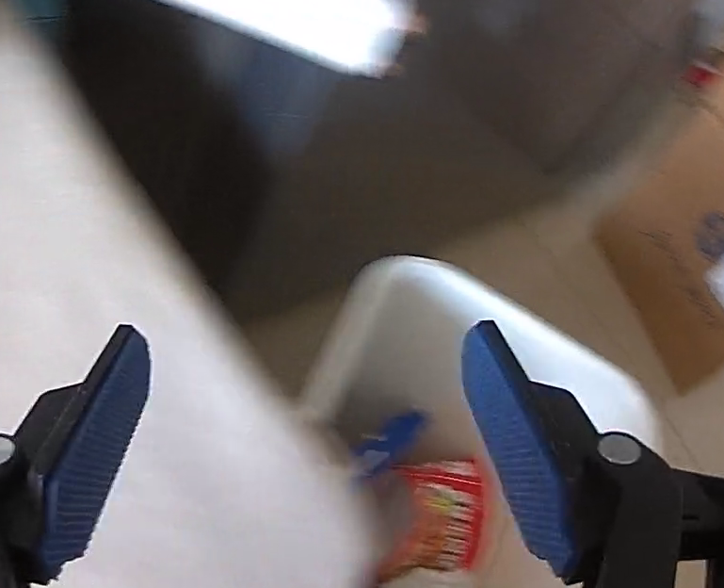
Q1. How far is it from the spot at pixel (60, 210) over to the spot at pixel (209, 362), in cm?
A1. 8.8 cm or so.

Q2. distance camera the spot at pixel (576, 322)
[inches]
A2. Looks like 31.4 in.

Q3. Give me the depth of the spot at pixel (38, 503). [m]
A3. Looks like 0.068 m.

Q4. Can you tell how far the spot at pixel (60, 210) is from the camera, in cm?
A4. I'd say 21.1 cm.

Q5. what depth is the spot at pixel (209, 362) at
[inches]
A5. 8.1 in, roughly.

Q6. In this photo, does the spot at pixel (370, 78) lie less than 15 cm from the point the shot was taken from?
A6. no

